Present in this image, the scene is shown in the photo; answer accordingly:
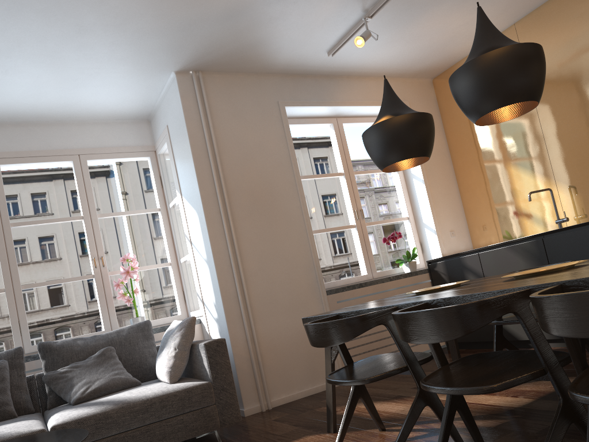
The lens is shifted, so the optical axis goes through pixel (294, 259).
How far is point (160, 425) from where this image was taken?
3.05 meters

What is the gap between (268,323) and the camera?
162 inches

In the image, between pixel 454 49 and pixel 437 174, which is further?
pixel 437 174

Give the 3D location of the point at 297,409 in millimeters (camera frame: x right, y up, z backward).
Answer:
(23, -1107, -3752)

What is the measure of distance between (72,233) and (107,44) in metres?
55.6

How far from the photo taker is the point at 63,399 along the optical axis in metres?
3.36

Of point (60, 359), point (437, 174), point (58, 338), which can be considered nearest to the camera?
point (60, 359)

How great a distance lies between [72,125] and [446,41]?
3.48 m

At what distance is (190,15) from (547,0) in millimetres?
3006

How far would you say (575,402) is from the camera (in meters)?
1.66

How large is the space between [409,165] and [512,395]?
1.46m

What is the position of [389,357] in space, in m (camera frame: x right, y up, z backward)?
(0.48, -0.50, -2.58)

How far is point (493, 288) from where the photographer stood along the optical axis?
6.39 ft

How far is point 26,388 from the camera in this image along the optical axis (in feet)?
11.5

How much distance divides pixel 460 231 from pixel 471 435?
3.46 metres

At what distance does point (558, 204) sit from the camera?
4461mm

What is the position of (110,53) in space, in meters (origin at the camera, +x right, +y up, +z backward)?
(-1.32, 1.47, -3.64)

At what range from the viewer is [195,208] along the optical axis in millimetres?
4181

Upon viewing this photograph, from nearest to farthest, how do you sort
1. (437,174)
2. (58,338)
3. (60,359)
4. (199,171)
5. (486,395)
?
(486,395)
(60,359)
(199,171)
(437,174)
(58,338)

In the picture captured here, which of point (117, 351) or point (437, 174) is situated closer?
point (117, 351)

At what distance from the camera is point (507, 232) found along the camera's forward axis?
4.96 meters

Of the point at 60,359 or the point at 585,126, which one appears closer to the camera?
the point at 60,359

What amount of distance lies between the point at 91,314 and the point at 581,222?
5527cm
